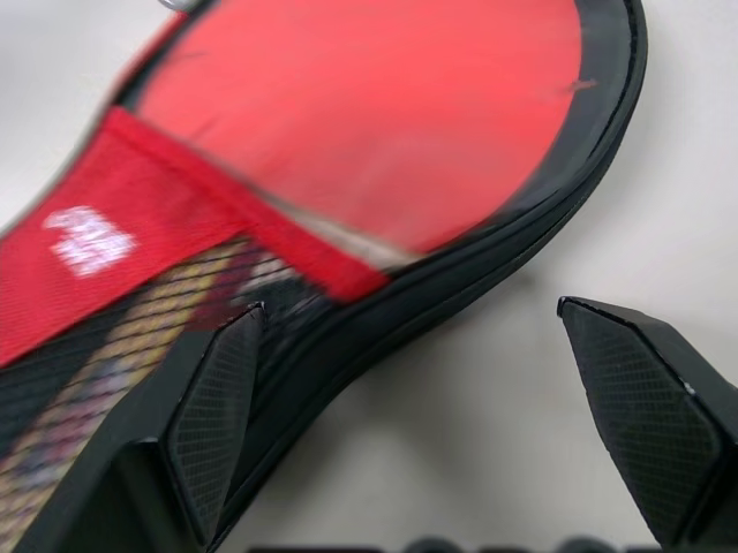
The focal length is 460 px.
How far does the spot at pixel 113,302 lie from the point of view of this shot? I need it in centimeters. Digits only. 12.0
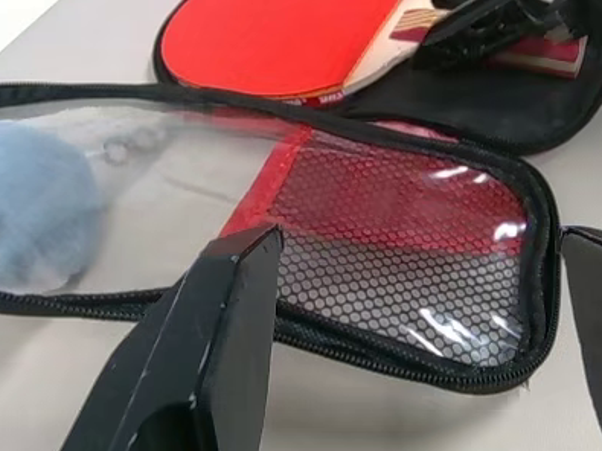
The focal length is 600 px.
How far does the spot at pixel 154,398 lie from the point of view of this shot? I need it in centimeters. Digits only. 6.4
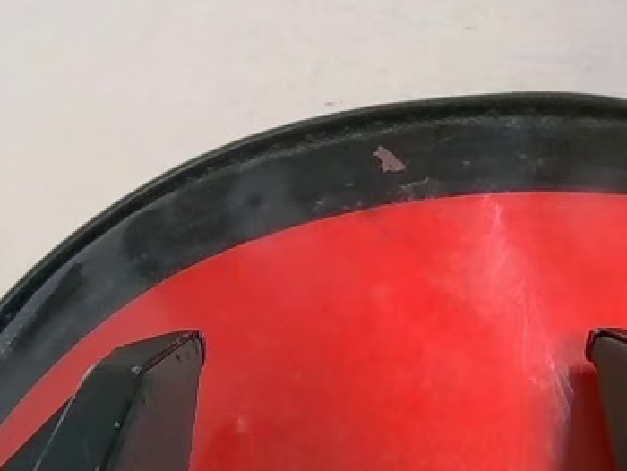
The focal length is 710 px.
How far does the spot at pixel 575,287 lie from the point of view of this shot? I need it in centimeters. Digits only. 12.0
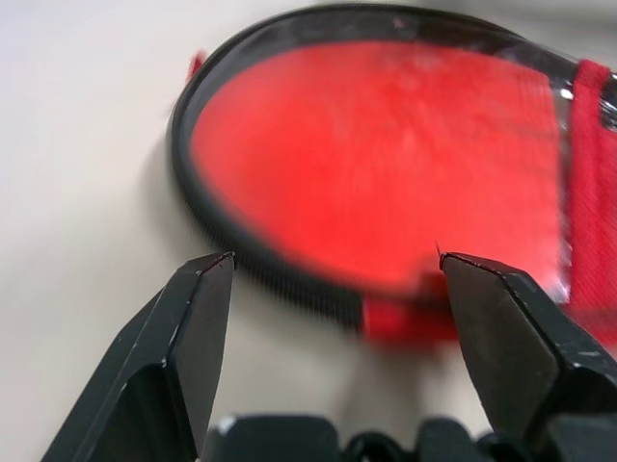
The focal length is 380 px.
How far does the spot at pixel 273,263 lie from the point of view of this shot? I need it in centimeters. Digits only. 10.9
